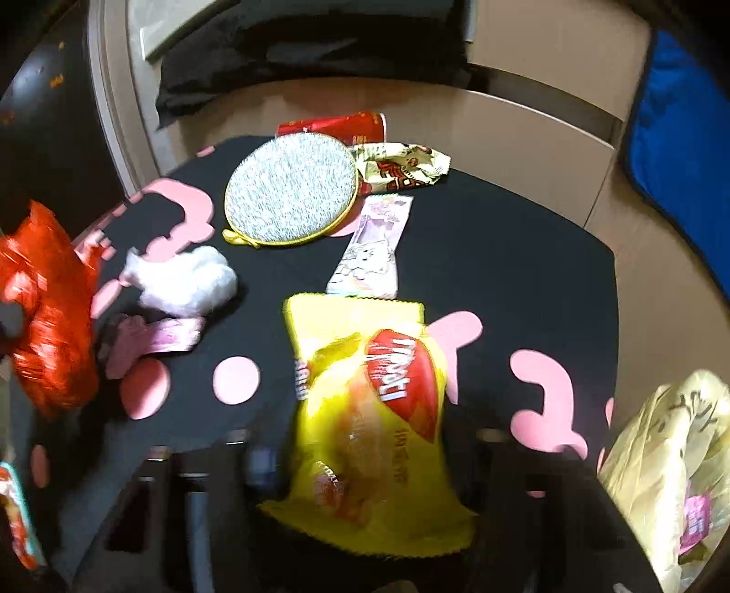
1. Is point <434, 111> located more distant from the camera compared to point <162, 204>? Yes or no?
no
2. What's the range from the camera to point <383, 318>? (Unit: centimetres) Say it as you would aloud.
twelve centimetres
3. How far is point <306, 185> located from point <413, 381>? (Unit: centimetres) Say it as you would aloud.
sixteen centimetres
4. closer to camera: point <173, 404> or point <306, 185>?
point <173, 404>
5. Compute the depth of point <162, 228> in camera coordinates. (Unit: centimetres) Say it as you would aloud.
twenty-three centimetres
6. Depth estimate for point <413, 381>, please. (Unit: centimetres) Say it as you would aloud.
ten centimetres
